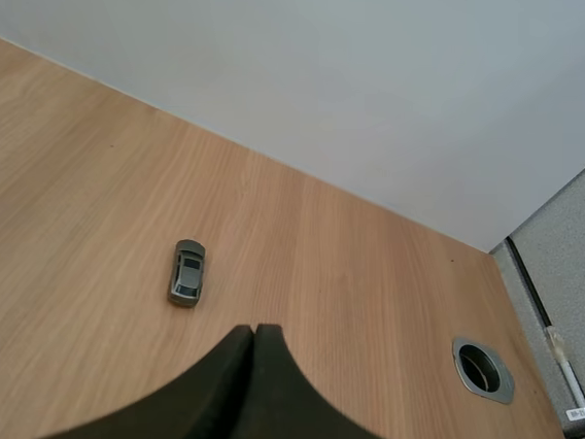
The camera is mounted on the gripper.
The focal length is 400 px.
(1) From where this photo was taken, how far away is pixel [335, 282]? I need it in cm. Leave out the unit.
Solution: 43.5
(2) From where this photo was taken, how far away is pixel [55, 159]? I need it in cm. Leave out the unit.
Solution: 38.7
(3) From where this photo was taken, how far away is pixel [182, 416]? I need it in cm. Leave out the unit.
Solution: 6.0
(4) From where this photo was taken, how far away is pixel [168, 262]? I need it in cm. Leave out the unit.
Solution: 36.1
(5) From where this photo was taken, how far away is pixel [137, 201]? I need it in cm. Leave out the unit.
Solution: 39.5
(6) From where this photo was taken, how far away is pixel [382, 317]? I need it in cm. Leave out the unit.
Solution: 43.0
